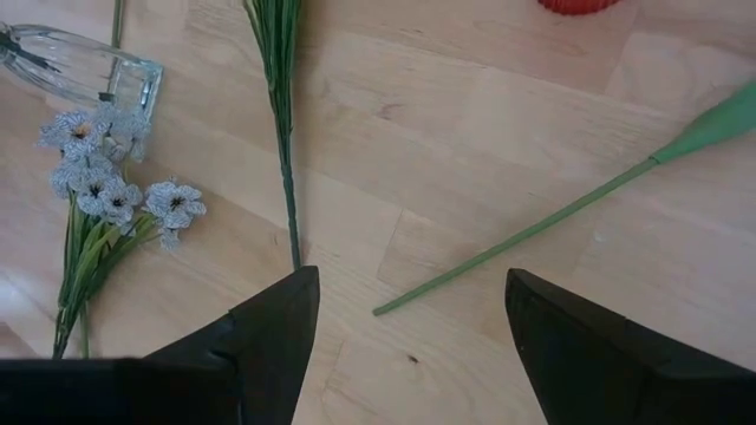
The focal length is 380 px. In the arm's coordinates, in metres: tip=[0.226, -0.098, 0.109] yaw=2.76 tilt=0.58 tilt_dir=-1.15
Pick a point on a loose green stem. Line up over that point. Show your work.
Loose green stem: at (519, 236)
Going straight down, the gripper lands at: (488, 253)
Gap right in the picture ≈ 0.017 m
Gap up in the picture ≈ 0.010 m
Picture right, in the arm's axes = (cos(yaw), sin(yaw)) = (cos(2.76), sin(2.76)) = (-0.928, 0.372)
Picture up, in the arm's axes = (-sin(yaw), cos(yaw)) = (-0.372, -0.928)
Move = gap right × picture right + gap up × picture up = 0.017 × (-0.928, 0.372) + 0.010 × (-0.372, -0.928) = (-0.019, -0.003) m
New position = tip + move = (0.226, -0.098) + (-0.019, -0.003) = (0.207, -0.101) m
Distance to move = √((-0.019)² + (-0.003)²) = 0.019 m
Already lined up (within 0.02 m)? 0.019 < 0.02, so yes
